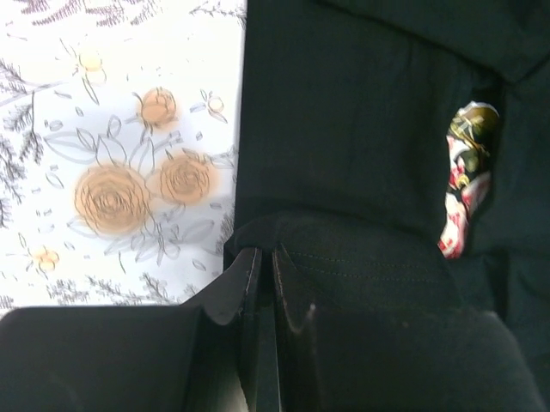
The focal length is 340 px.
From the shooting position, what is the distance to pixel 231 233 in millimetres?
193

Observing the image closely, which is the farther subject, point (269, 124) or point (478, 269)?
point (478, 269)

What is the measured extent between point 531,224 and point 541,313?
0.194ft

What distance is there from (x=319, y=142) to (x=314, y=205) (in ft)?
0.12

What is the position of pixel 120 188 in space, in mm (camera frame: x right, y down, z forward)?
(-80, -11, 181)

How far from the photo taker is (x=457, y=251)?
0.695 ft

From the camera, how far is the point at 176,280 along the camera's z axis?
0.650 feet

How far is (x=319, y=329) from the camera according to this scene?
0.04 m

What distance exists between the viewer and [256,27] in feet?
0.55

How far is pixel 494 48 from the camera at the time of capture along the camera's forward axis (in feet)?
0.54

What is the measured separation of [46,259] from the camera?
18.7cm

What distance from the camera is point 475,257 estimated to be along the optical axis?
0.21m

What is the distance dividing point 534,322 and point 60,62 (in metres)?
0.31

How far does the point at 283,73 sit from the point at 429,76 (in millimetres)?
76

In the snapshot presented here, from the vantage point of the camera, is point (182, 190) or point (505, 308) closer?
point (182, 190)

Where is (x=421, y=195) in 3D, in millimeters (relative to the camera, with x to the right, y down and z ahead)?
(87, -8, 191)
